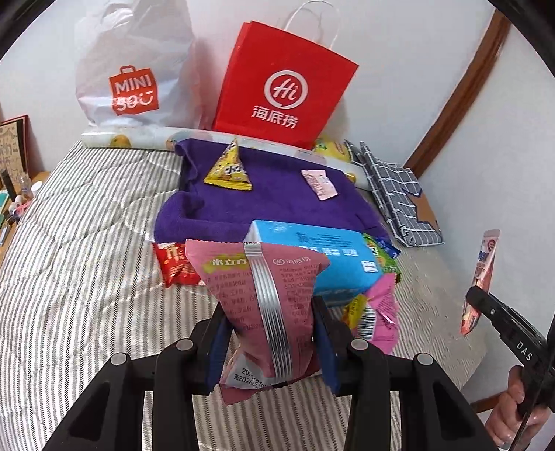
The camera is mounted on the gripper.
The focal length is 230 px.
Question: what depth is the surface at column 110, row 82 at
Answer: Looks like 0.25 m.

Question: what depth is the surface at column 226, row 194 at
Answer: Looks like 0.33 m.

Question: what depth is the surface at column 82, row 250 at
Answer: Looks like 0.18 m.

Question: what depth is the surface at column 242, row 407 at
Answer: Looks like 0.14 m.

